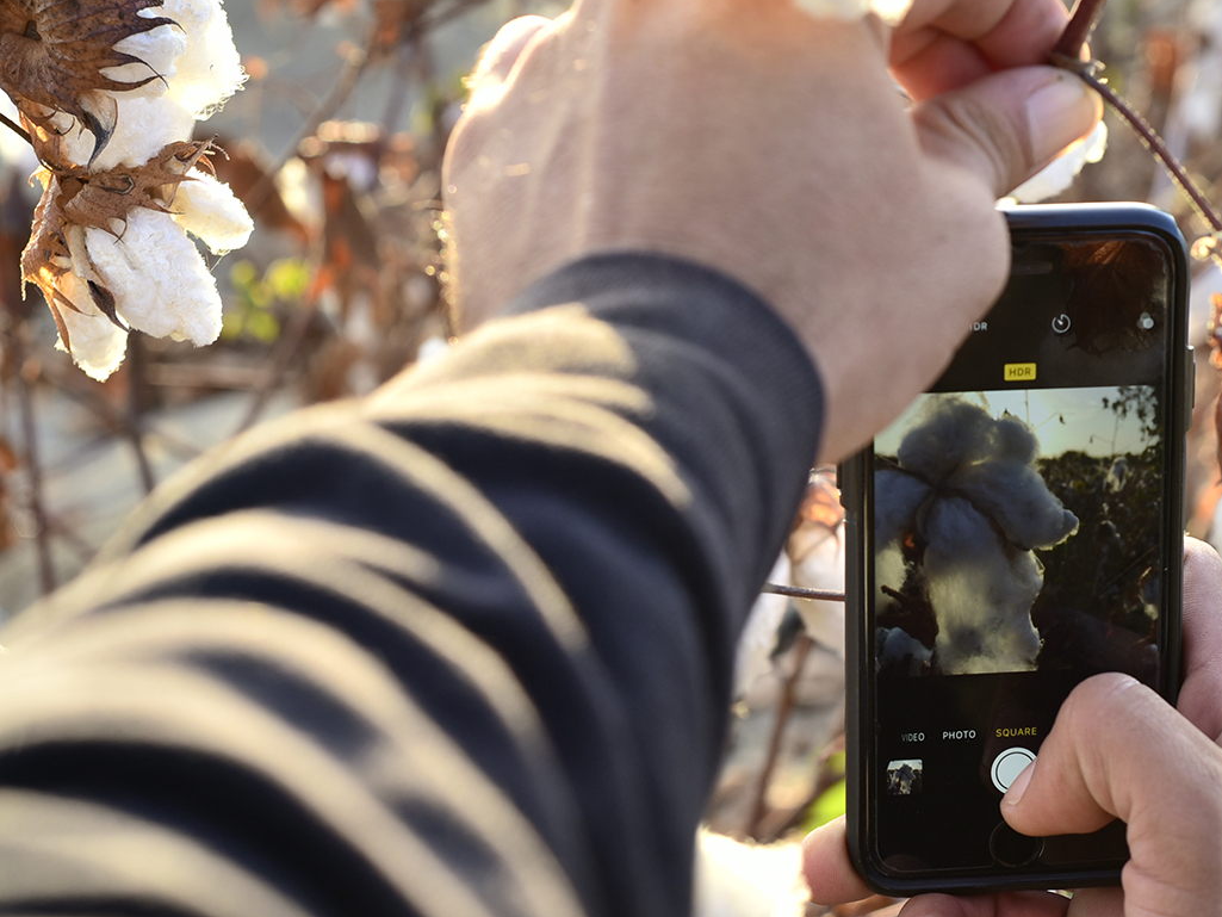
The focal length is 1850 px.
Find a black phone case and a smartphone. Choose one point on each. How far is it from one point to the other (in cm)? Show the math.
Black phone case: pixel (861, 558), depth ~ 36.6 cm
Smartphone: pixel (1017, 553), depth ~ 37.1 cm
Offset across the image ~ 3.2 cm
Depth offset = 37.1 - 36.6 = 0.5 cm
Distance = sqrt(offset across the image**2 + depth offset**2) = sqrt(3.2**2 + 0.5**2) = 3.2 cm
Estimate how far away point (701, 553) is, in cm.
23.7
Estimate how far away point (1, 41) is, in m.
0.321
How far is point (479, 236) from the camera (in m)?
0.287
